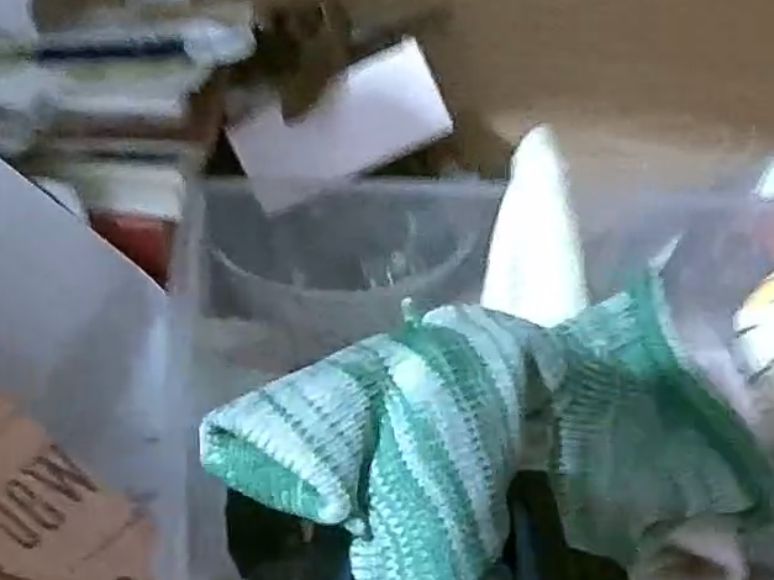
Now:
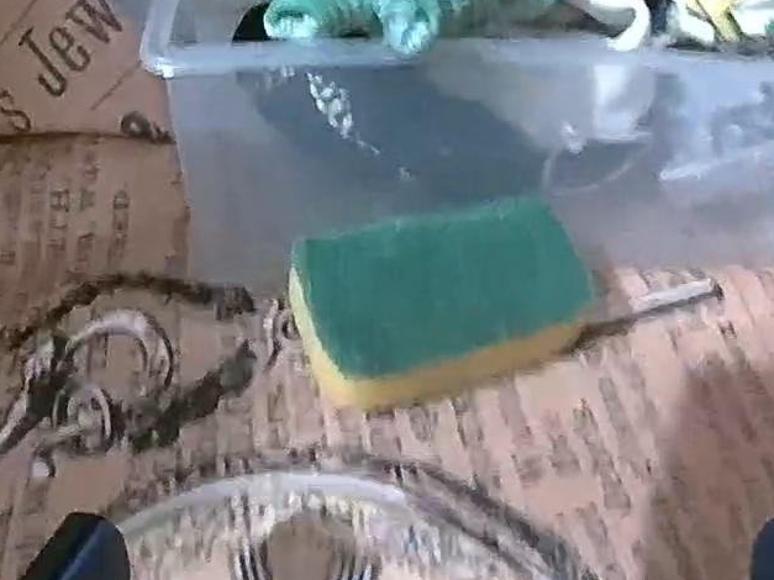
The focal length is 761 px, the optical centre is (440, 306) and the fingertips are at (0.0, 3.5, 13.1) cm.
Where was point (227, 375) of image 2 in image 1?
out of view
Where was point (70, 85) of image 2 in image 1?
[43, 541]
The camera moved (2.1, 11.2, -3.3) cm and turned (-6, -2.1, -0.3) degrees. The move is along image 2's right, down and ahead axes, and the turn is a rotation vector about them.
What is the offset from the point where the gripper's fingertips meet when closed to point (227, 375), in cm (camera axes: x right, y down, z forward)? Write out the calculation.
In image 1: out of view, so can't triangulate
Depth by eye ~ 17.8 cm
Right of the camera = (x - centre x) * depth / focal length = (227 - 440) * 17.8 / 761 = -5.0 cm
Down from the camera = (y - centre y) * depth / focal length = (375 - 306) * 17.8 / 761 = 1.6 cm
From the fingertips = (right, down, depth) - fingertips = (-5.0, 1.6, 17.8) - (0.0, 3.5, 13.1) = (-5.0, -1.9, 4.7) cm
Between the fingers? no
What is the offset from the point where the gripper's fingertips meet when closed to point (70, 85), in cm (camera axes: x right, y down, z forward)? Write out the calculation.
In image 1: (43, 541)
Lens distortion: too large to triangulate
Depth by eye ~ 21.4 cm
Right of the camera ~ -11.8 cm
Down from the camera ~ -7.0 cm
From the fingertips = (right, down, depth) - fingertips = (-11.8, -7.0, 21.4) - (0.0, 3.5, 13.1) = (-11.8, -10.5, 8.3) cm
Between the fingers? no
